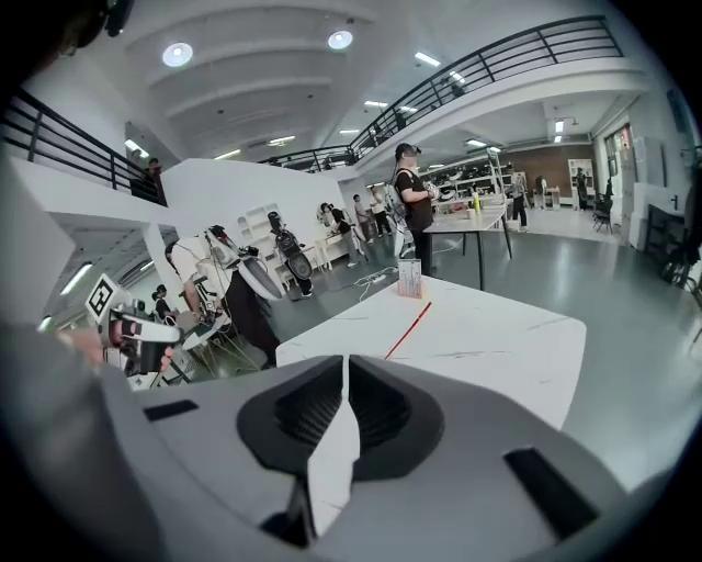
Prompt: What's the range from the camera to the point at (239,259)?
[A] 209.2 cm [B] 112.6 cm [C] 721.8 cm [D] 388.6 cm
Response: [B]

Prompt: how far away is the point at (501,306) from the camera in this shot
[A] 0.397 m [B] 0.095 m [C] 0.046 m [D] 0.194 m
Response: [A]

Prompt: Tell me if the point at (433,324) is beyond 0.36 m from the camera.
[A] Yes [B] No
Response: [A]

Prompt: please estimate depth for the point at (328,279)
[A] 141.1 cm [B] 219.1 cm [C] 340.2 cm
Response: [C]

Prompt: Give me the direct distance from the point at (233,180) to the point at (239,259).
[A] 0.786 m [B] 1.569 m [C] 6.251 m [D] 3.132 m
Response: [D]

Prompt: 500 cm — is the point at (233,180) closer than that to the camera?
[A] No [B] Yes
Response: [B]

